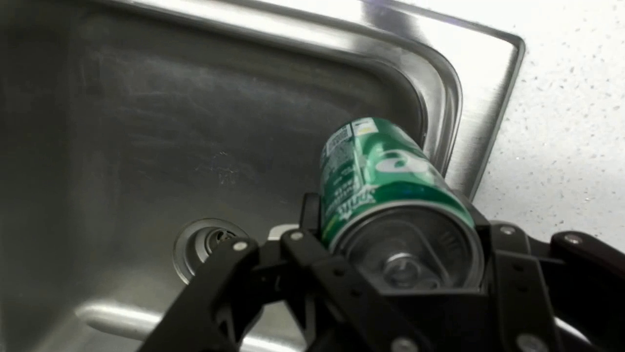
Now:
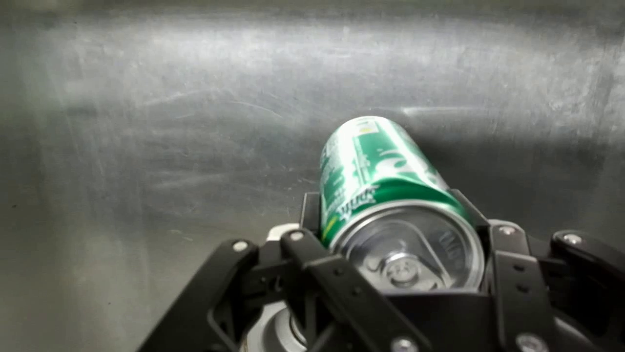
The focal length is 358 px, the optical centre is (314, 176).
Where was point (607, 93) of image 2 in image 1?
hidden
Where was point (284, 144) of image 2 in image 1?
[212, 126]
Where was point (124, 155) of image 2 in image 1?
[115, 116]
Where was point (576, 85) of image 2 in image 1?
hidden
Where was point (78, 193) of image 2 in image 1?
[83, 133]
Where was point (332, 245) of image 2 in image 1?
moved
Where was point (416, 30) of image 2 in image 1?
[287, 81]
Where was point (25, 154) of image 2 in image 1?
[60, 106]
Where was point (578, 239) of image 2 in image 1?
on the gripper
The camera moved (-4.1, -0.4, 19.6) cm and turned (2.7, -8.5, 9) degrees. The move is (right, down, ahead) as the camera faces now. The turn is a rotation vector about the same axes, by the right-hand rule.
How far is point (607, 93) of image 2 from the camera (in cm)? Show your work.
Match in image 1: hidden, so can't triangulate
Depth ≈ 18.7 cm
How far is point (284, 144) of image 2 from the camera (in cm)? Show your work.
Match in image 1: (212, 126)
Lens distortion: small
Corrected for the turn = (212, 126) rotated by (-2.7, 8.5, -9) degrees = (263, 156)
Parallax in x = 263 - 284 = -21 px
Pixels from centre = 263 - 314 = -51 px
Depth = (focal length · move right - pixels from centre · move ahead) / parallax = (358 · (-4.1) - (-51) · 19.6) / (-21) = (-1467.8 - (-999.6)) / (-21) = -468.2 / (-21) = 22.3 cm
